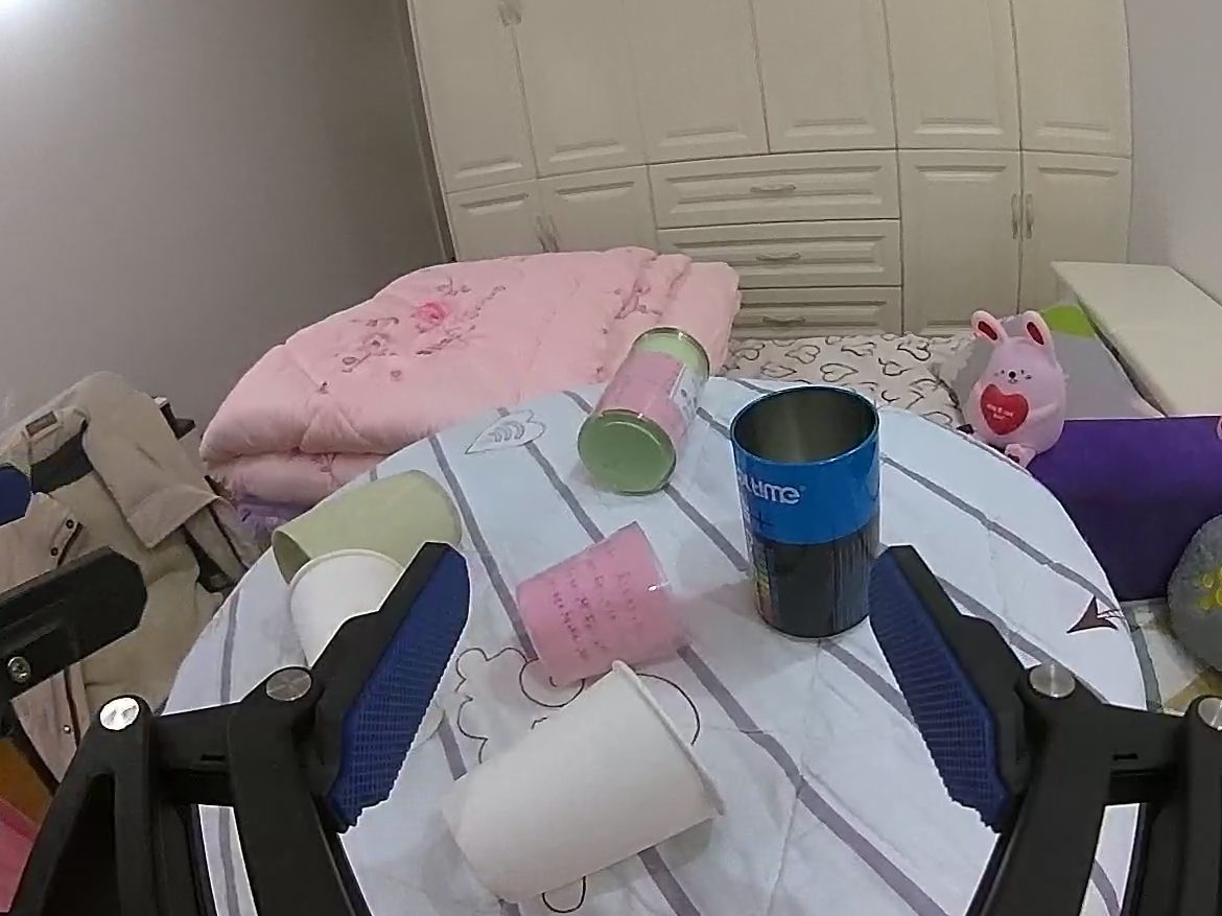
1. If the photo were flipped upside down, which of the pink cup near (x=604, y=608) or the green lid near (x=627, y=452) would end up nearer the top edge?
The pink cup
2. If the image is split into two equal columns numbered 0 and 1 from the right, which holds the purple cushion near (x=1137, y=485), column 0 or column 1?
Column 0
3. To focus on the green lid instead of the pink cup near (x=604, y=608), should a photographer set the lens farther or nearer?
Farther
4. If you ran np.flipud on the photo, which side would the purple cushion near (x=1137, y=485) appear on, left or right?
Right
